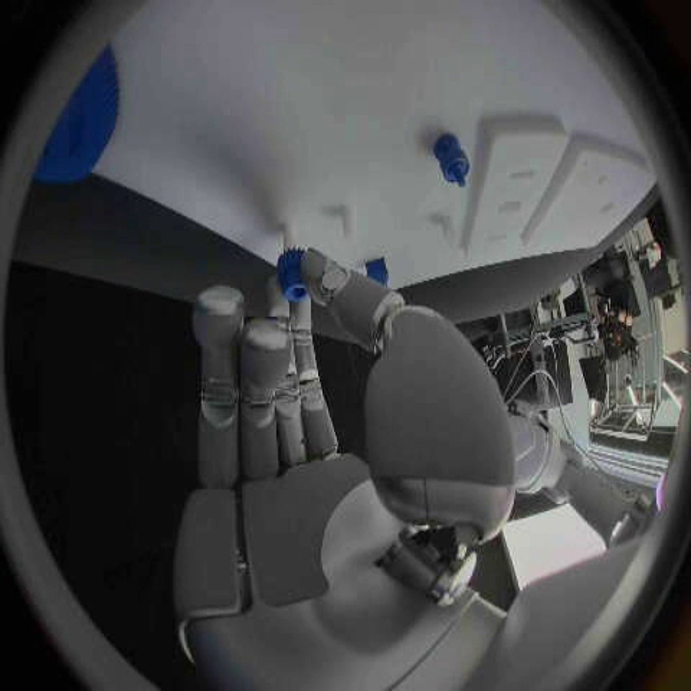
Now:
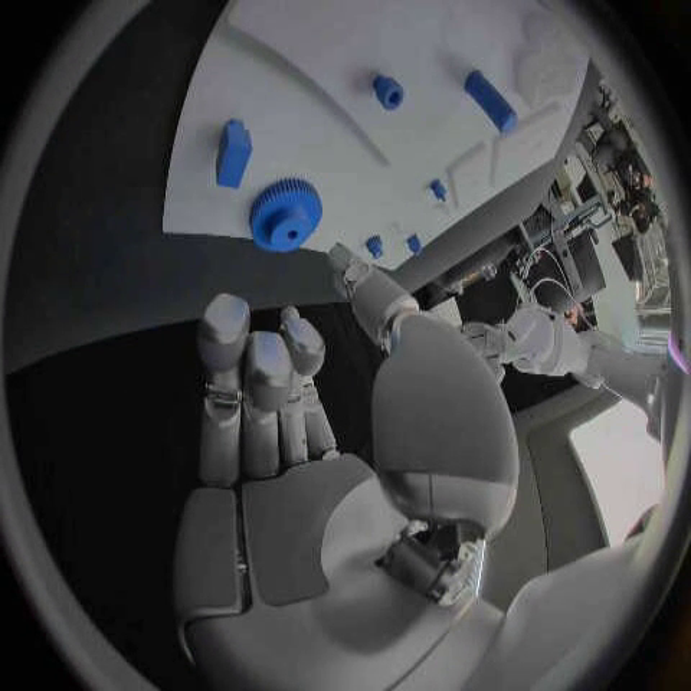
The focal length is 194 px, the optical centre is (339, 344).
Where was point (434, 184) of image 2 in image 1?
[444, 143]
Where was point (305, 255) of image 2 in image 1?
[155, 213]
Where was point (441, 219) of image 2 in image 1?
[432, 253]
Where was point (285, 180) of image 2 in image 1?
moved
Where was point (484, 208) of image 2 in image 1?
[491, 272]
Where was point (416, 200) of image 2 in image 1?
[397, 172]
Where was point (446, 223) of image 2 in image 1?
[438, 267]
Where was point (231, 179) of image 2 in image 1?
moved
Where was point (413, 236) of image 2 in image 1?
[379, 261]
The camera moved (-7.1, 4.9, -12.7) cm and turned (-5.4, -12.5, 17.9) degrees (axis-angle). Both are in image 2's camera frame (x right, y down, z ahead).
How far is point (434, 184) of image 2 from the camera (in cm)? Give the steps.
Same point in image 1: (444, 143)
Lens distortion: too large to triangulate
Estimated depth ≈ 17.4 cm
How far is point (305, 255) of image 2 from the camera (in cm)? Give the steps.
Same point in image 1: (155, 213)
Lens distortion: too large to triangulate
Estimated depth ≈ 22.3 cm
